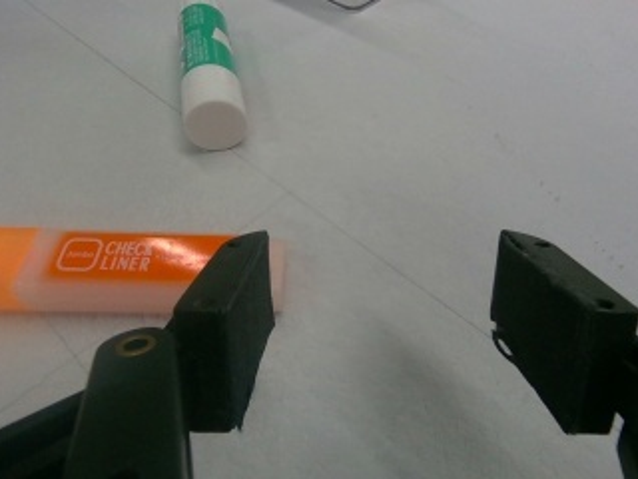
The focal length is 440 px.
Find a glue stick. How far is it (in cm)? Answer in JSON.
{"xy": [212, 94], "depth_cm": 17.1}
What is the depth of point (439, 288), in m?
0.150
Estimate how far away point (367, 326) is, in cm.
14.1
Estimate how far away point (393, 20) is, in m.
0.255
